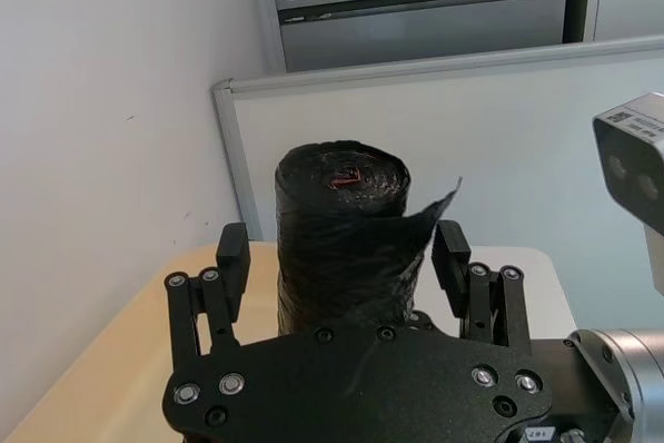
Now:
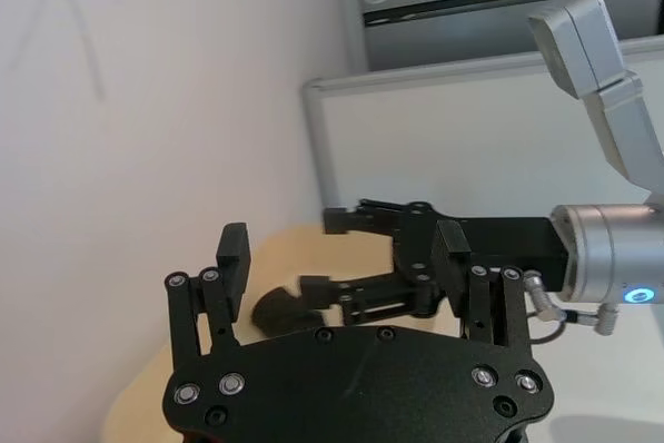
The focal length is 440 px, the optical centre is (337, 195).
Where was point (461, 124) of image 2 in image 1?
[381, 127]
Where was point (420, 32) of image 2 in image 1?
[340, 32]
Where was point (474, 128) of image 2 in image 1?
[394, 132]
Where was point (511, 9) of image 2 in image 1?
[427, 12]
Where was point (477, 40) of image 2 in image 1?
[396, 42]
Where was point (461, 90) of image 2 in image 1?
[380, 93]
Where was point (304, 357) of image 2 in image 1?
on the gripper
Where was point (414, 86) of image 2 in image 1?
[332, 88]
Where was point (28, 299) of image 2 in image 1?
out of view
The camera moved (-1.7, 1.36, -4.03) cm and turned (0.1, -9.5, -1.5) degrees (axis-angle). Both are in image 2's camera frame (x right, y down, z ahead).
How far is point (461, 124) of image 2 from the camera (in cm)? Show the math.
Match in image 1: (381, 127)
Lens distortion: small
Without the rotation = (381, 127) rotated by (-0.1, 9.5, 1.5) degrees = (458, 128)
Disparity in y = 128 - 124 = 4 px, too small to triangulate
Estimated depth: about 74.4 cm
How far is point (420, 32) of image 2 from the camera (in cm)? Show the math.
Match in image 1: (340, 32)
Lens distortion: small
Without the rotation = (340, 32) rotated by (-0.1, 9.5, 1.5) degrees = (418, 31)
Disparity in x = 418 - 420 = -2 px, too small to triangulate
Estimated depth: about 114.6 cm
